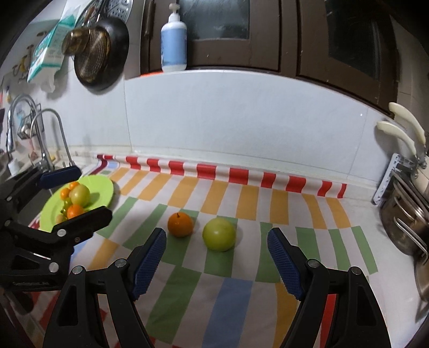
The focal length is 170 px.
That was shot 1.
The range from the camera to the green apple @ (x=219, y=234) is 216 millimeters.
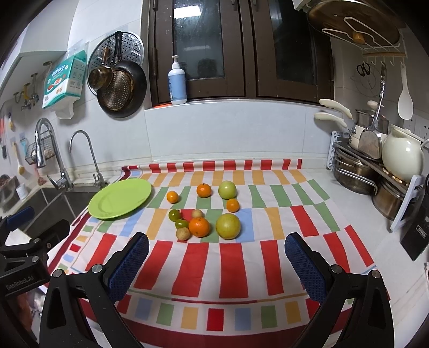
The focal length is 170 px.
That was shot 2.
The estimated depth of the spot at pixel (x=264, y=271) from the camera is 242 millimeters.
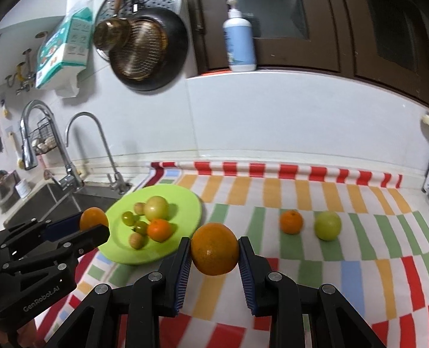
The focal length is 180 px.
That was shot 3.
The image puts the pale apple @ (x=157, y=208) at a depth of 313 millimeters.
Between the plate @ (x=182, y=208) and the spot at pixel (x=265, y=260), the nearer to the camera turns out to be the spot at pixel (x=265, y=260).
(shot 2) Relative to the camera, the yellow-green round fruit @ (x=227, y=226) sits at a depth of 300 millimeters.
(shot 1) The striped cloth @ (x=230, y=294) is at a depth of 175 millimeters.
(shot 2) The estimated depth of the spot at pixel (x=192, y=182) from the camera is 532 millimeters.
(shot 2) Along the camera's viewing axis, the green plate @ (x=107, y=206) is 417 millimeters out.
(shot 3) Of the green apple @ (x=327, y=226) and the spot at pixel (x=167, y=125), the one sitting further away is the spot at pixel (x=167, y=125).
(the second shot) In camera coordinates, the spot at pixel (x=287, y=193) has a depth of 444 millimeters.
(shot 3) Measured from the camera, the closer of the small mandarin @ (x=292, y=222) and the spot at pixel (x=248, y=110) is the small mandarin @ (x=292, y=222).
